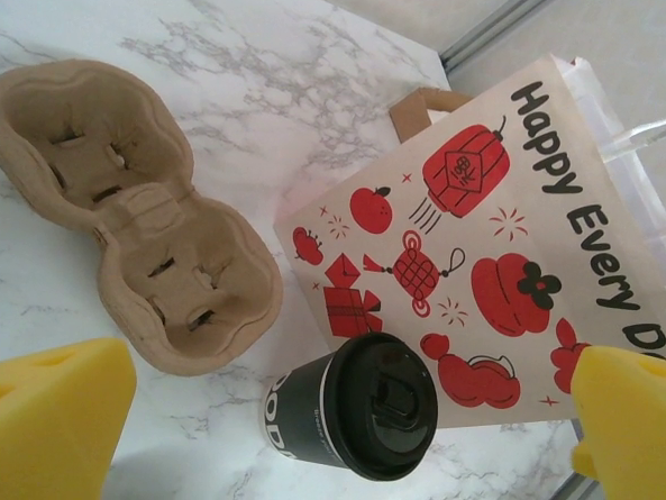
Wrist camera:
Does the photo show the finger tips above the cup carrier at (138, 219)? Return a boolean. False.
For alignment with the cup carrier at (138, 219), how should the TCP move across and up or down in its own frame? The gripper should go 13 centimeters to the left and 6 centimeters down.
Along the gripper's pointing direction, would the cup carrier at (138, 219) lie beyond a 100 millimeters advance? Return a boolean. true
